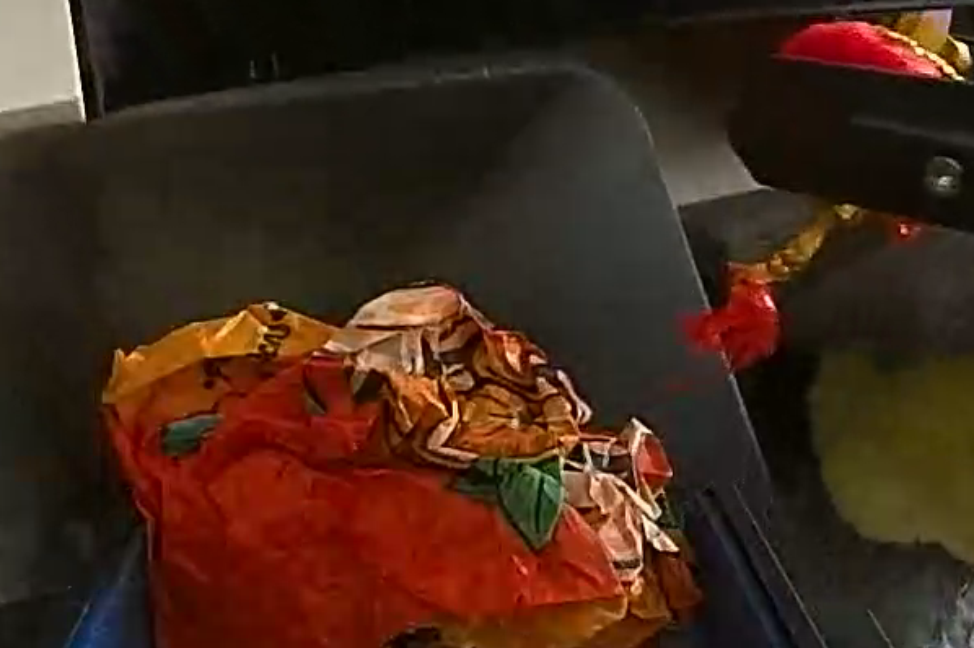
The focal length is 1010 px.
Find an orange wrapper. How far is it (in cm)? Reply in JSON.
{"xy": [399, 531], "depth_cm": 10.0}
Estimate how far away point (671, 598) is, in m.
0.102
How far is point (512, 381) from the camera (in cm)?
11.8
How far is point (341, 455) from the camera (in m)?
0.106
